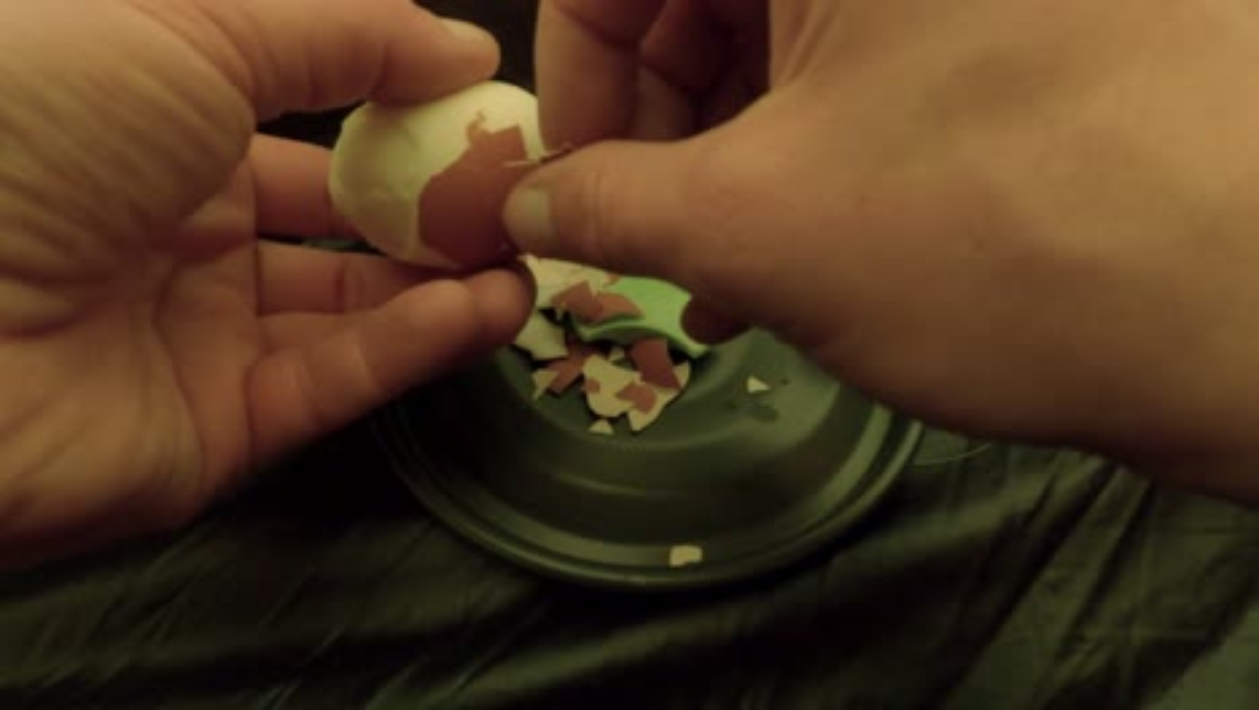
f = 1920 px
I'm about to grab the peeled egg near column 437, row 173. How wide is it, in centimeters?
4.5
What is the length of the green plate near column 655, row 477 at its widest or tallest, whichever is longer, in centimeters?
14.5
